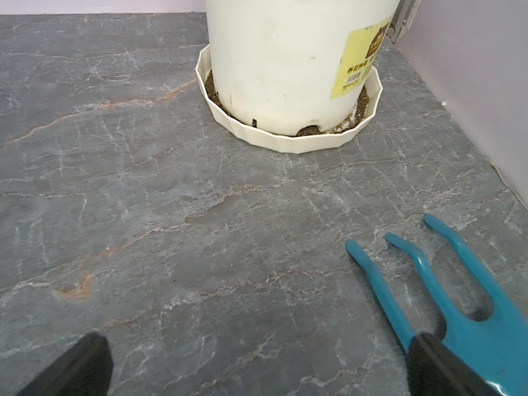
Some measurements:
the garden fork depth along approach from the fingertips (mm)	48
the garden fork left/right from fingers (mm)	right by 123
